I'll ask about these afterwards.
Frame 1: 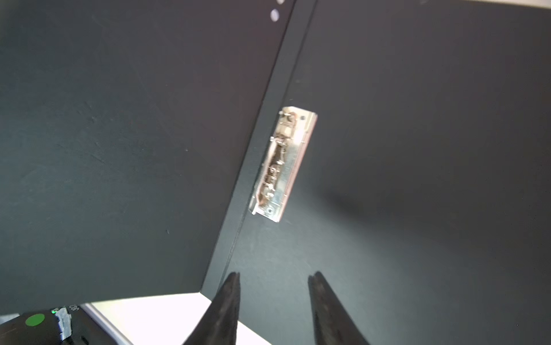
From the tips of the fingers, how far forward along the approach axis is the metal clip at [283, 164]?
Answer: 9.9 centimetres
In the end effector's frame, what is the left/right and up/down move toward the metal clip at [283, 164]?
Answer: right by 1.1 centimetres / up by 1.4 centimetres
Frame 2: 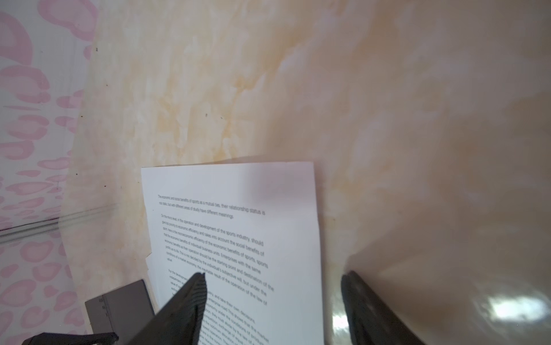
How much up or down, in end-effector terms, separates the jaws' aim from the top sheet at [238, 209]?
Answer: up by 0.6 centimetres
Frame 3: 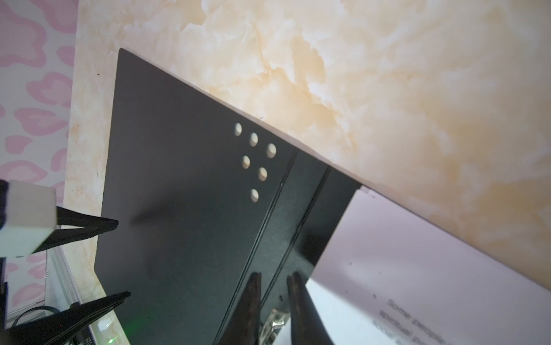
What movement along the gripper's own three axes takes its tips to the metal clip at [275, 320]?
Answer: right by 0.3 centimetres / down by 4.4 centimetres / forward by 0.7 centimetres
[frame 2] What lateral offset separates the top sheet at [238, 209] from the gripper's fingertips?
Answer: left by 2.3 centimetres
